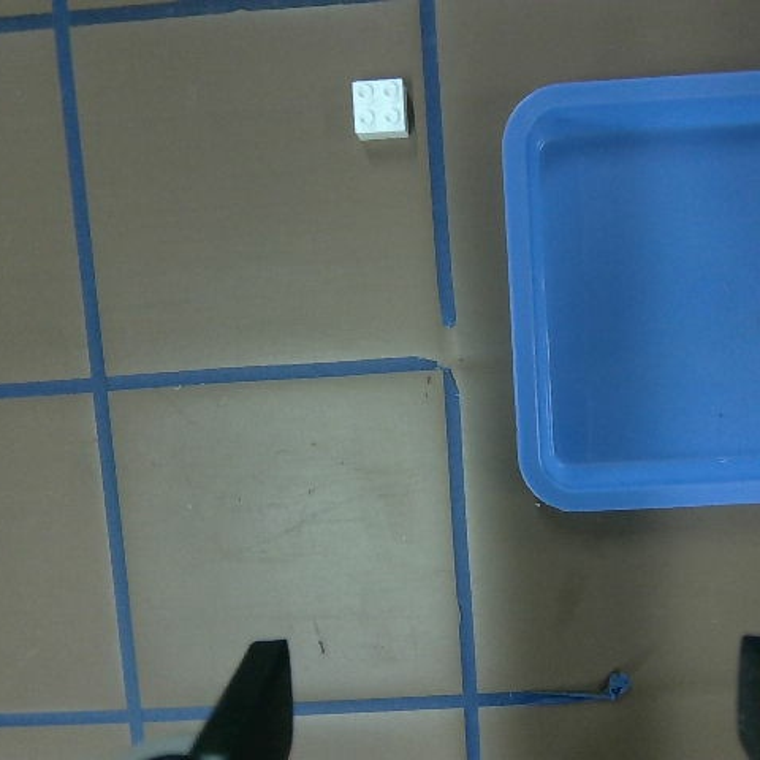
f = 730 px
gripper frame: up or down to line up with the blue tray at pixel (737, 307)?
up
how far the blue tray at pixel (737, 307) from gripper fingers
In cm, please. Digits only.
38.2
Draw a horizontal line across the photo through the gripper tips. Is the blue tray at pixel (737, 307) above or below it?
above
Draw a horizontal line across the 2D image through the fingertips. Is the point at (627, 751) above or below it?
below
